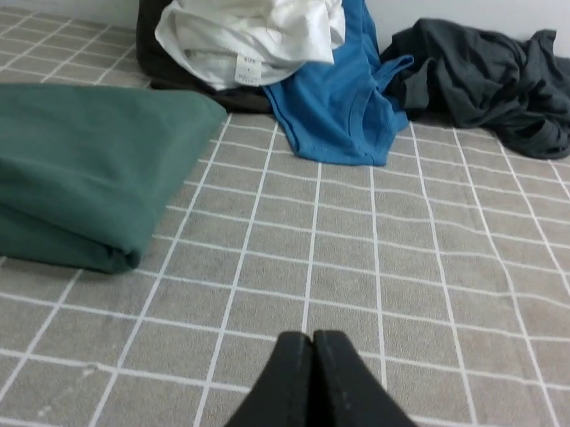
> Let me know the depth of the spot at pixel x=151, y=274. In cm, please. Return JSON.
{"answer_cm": 37.9}
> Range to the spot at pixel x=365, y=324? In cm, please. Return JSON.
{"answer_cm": 36.6}
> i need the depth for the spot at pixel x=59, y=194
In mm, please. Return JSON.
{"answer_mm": 356}
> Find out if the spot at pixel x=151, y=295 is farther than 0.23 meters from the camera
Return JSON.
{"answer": true}
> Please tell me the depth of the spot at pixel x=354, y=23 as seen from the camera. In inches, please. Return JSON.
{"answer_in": 24.7}
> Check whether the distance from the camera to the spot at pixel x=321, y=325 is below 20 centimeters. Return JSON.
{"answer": false}
